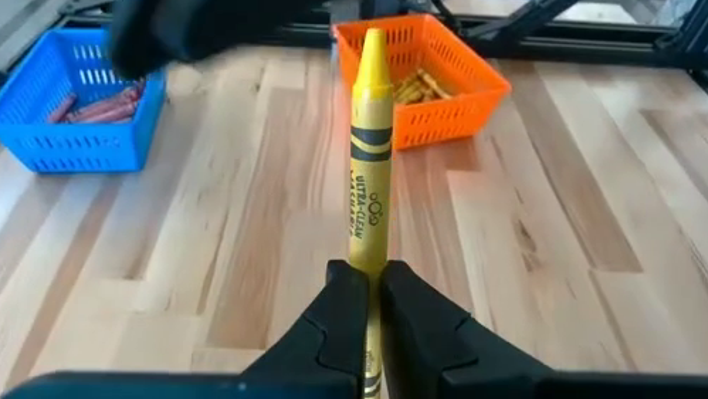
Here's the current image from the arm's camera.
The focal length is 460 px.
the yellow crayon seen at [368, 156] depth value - 3.6 inches.
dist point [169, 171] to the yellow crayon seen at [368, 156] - 12.9 inches.
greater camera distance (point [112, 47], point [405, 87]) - Point [405, 87].
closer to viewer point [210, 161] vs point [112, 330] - Point [112, 330].
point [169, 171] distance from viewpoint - 14.9 inches.
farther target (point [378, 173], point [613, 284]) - Point [613, 284].
